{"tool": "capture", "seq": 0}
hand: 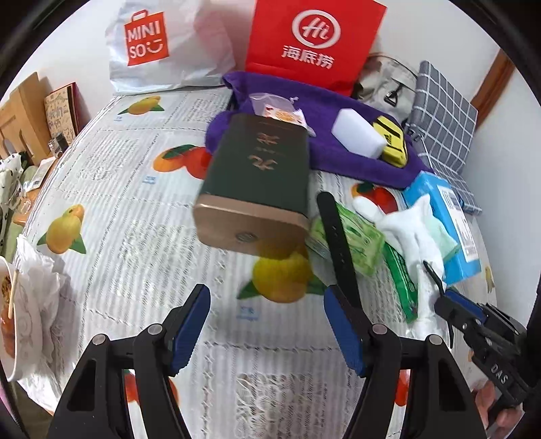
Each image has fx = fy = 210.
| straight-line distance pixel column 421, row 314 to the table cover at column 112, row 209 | 35 centimeters |
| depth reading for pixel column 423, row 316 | 16 centimeters |
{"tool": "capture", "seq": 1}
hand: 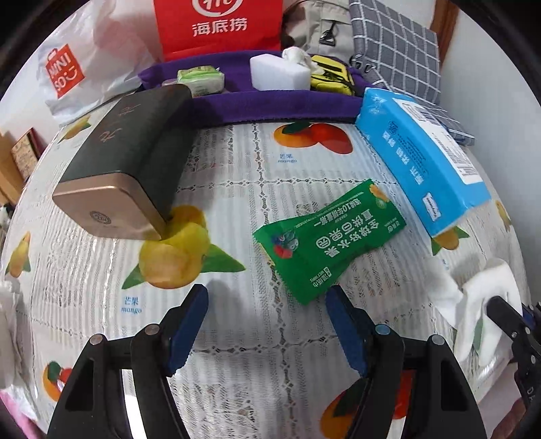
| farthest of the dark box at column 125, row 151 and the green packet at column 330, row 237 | The green packet |
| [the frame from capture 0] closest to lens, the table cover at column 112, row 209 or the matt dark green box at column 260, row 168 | The matt dark green box |
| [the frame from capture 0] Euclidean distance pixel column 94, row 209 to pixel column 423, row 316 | 38 centimeters |
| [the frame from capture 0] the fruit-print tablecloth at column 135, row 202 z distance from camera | 18 centimeters |
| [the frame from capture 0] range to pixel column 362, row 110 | 34 centimeters |
